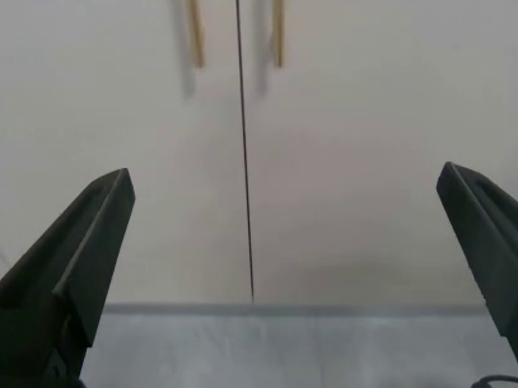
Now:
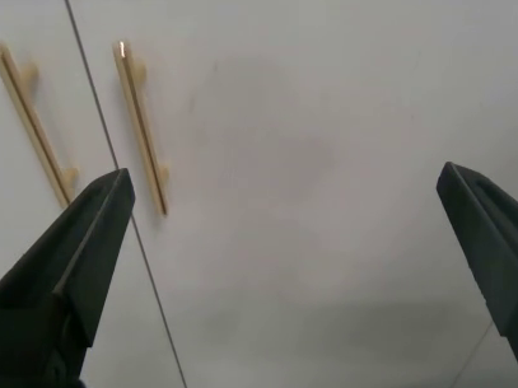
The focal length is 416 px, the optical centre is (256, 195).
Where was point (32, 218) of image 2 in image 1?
[157, 86]
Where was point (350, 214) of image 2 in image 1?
[423, 83]
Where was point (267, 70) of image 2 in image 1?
out of view
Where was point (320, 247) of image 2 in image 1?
[392, 120]
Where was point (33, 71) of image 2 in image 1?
out of view
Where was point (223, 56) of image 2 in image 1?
out of view
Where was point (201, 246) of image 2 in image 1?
[294, 118]
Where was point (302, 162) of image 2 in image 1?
[391, 27]
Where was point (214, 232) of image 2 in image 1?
[308, 102]
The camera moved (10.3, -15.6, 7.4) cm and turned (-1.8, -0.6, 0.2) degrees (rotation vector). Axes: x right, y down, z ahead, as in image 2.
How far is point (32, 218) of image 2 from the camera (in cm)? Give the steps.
In image 1: (157, 86)
Lens distortion: small
With the camera's turn undone = (157, 86) rotated by (1.8, 0.6, -0.2) degrees = (160, 73)
Disparity in y = 73 − 218 = -145 px
Pixels from centre = 73 − 195 = -122 px
Depth = (focal length × move down − pixels from centre × move ahead) ÷ disparity = (416 × (-15.6) − (-122) × 7.4) ÷ (-145) = (-6489.6 − (-902.8)) ÷ (-145) = -5586.8 ÷ (-145) = 38.5 cm
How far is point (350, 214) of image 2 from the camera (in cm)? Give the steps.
In image 1: (423, 83)
Lens distortion: small
With the camera's turn undone = (423, 83) rotated by (1.8, 0.6, -0.2) degrees = (429, 68)
Disparity in y = 68 − 214 = -146 px
Pixels from centre = 68 − 195 = -127 px
Depth = (focal length × move down − pixels from centre × move ahead) ÷ disparity = (416 × (-15.6) − (-127) × 7.4) ÷ (-146) = (-6489.6 − (-939.8)) ÷ (-146) = -5549.8 ÷ (-146) = 38.0 cm
